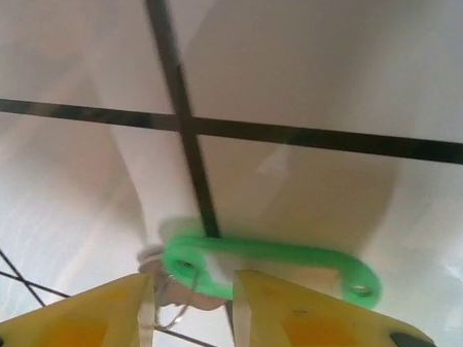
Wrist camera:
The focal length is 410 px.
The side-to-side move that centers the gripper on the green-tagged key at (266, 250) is 15 millimetres right.
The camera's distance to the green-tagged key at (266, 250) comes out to 86 millimetres.
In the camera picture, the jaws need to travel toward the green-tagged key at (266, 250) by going up.
